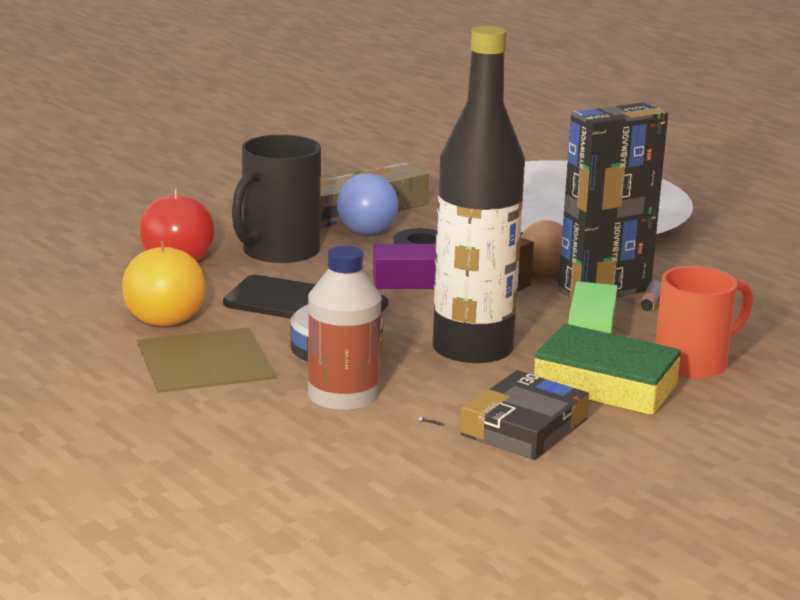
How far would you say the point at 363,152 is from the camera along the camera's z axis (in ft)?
6.655

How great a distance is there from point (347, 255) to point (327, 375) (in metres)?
0.106

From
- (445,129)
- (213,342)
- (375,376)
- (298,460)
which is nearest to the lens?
(298,460)

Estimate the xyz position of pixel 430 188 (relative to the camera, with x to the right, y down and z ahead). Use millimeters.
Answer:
(36, -132, 1914)

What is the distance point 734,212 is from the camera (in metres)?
1.868

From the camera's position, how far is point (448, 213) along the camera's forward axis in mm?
1439

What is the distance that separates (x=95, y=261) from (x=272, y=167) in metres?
0.211

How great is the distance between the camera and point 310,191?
1674 millimetres

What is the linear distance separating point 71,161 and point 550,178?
22.82 inches

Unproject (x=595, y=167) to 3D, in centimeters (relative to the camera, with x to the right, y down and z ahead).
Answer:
(18.8, -12.7, 155.7)

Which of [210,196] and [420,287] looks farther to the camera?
[210,196]

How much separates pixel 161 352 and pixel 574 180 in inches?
17.07

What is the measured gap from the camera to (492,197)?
1.420 meters

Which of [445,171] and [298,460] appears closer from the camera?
[298,460]

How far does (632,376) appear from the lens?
1.391m

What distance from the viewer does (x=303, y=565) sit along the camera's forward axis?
117.0cm

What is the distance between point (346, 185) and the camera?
5.731 feet

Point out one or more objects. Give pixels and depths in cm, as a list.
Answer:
- ball (545, 246): 164.6 cm
- bottle (479, 217): 142.6 cm
